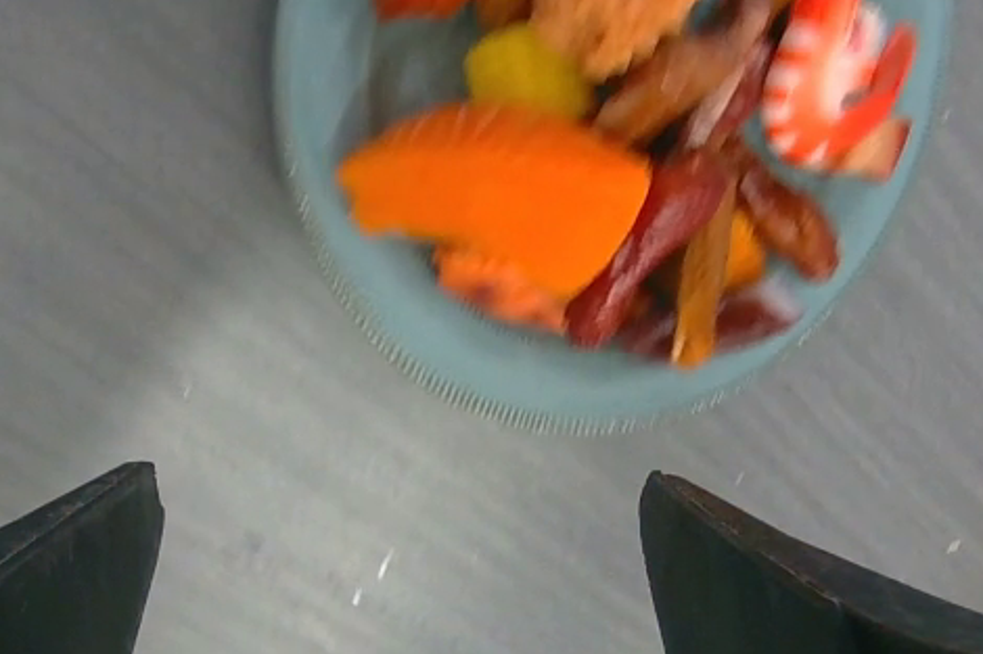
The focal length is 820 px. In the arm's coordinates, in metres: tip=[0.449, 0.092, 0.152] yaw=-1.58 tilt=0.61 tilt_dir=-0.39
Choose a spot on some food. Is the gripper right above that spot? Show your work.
Food: at (578, 157)
Spot straight below the gripper: (303, 320)
Offset right in the picture ~ 0.060 m
Offset up in the picture ~ 0.055 m
Picture right, in the arm's axes = (cos(yaw), sin(yaw)) = (cos(-1.58), sin(-1.58)) = (-0.009, -1.000)
Picture up, in the arm's axes = (-sin(yaw), cos(yaw)) = (1.000, -0.009)
Move = offset right * picture right + offset up * picture up = 0.060 * (-0.009, -1.000) + 0.055 * (1.000, -0.009) = (0.054, -0.060) m
Target = tip + move = (0.449, 0.092) + (0.054, -0.060) = (0.503, 0.032) m
Distance to move = sqrt(0.054**2 + (-0.060)**2) = 0.081 m
Lined up (within 0.02 m)? 0.081 >= 0.02, so no
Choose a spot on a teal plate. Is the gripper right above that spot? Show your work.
Teal plate: at (578, 398)
Spot straight below the gripper: (303, 320)
Offset right in the picture ~ 0.089 m
Offset up in the picture ~ -0.026 m
Picture right, in the arm's axes = (cos(yaw), sin(yaw)) = (cos(-1.58), sin(-1.58)) = (-0.009, -1.000)
Picture up, in the arm's axes = (-sin(yaw), cos(yaw)) = (1.000, -0.009)
Move = offset right * picture right + offset up * picture up = 0.089 * (-0.009, -1.000) + (-0.026) * (1.000, -0.009) = (-0.027, -0.089) m
Target = tip + move = (0.449, 0.092) + (-0.027, -0.089) = (0.422, 0.003) m
Distance to move = sqrt((-0.027)**2 + (-0.089)**2) = 0.093 m
Lined up (within 0.02 m)? 0.093 >= 0.02, so no
